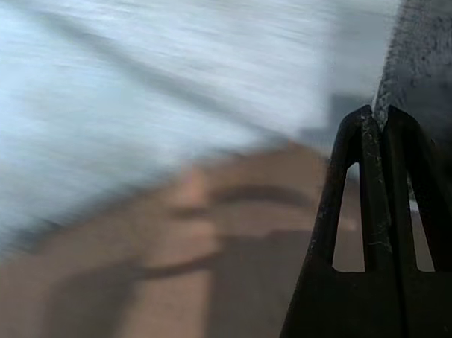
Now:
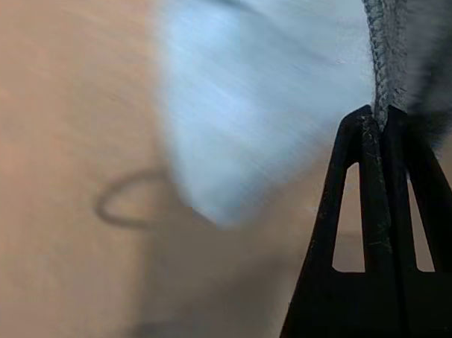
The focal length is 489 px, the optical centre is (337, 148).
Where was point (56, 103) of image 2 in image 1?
out of view
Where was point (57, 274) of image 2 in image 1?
out of view
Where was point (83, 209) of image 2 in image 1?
out of view
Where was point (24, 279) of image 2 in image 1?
out of view
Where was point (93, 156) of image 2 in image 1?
out of view
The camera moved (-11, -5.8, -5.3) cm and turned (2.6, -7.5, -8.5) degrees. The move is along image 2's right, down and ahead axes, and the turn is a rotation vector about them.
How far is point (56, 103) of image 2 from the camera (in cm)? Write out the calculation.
In image 1: out of view, so can't triangulate
Depth ~ 26.1 cm
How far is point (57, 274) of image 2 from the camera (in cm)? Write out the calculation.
In image 1: out of view, so can't triangulate
Depth ~ 29.8 cm
